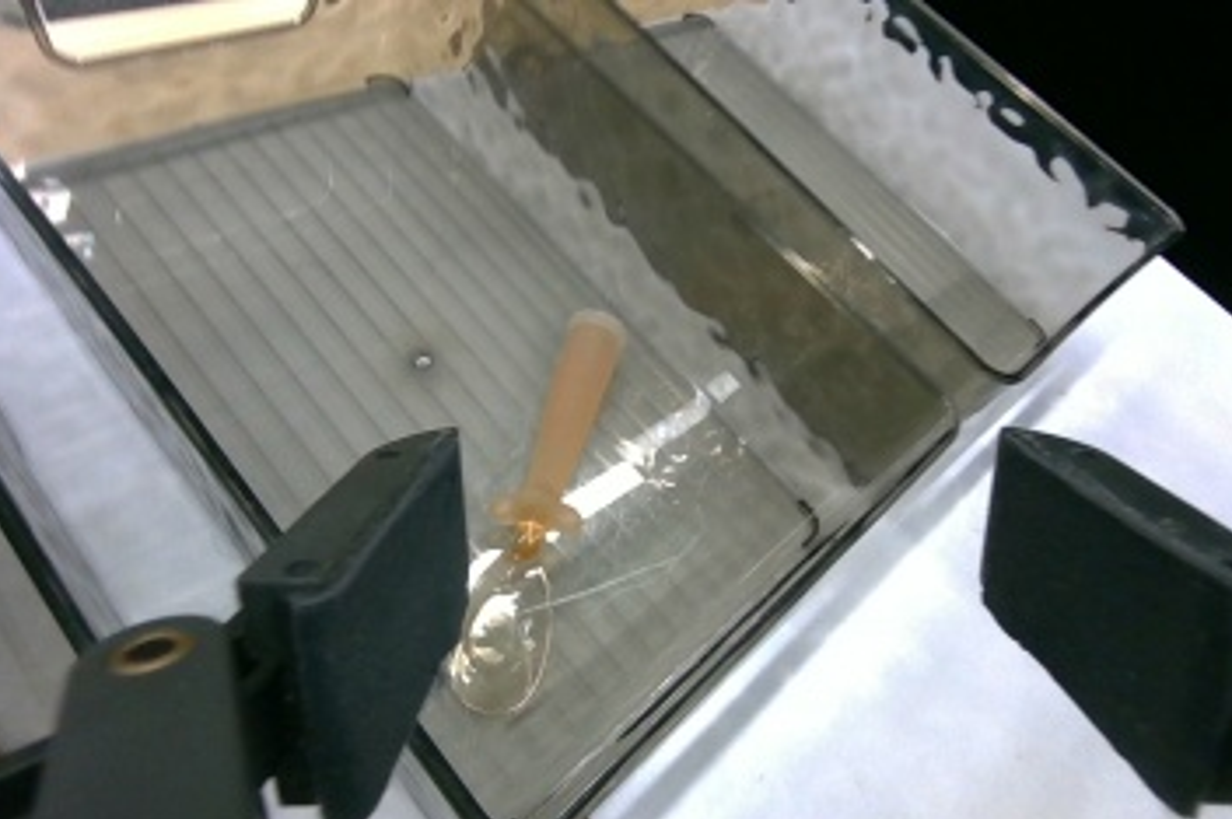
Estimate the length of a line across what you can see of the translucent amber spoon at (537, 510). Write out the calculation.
Actual span ≈ 2.5 cm
Endpoints: (497, 500), (578, 522)
Span in pixels = √((578 − 497)² + (522 − 500)²) = 84 px
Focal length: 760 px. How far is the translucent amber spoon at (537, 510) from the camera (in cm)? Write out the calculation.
Depth = focal length × actual span ÷ span in pixels = 760 × 2.5 ÷ 84 = 22.6 cm
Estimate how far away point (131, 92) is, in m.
0.249
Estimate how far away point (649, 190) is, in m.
0.244
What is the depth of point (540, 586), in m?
0.220
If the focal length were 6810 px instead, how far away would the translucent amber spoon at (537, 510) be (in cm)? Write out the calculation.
Depth = focal length × actual span ÷ span in pixels = 6810 × 2.5 ÷ 84 = 202.7 cm
